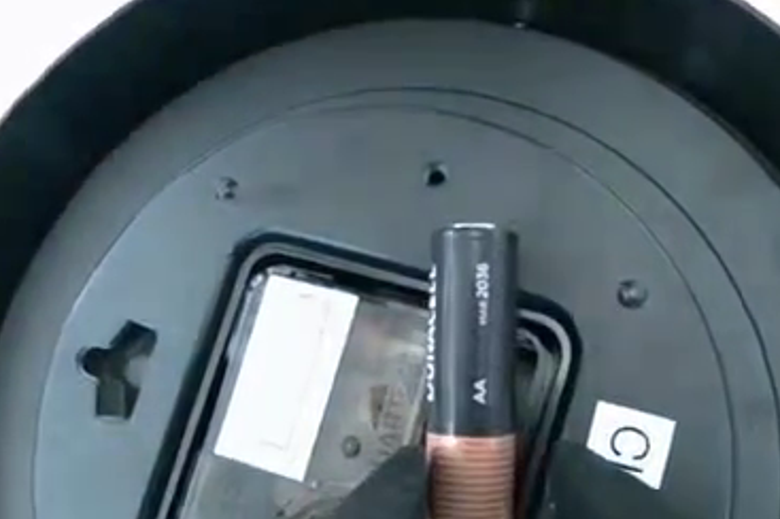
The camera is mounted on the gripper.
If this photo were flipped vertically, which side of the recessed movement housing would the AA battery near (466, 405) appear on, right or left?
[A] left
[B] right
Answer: [B]
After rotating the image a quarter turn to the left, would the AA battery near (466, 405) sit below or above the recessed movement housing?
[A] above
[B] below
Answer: [A]
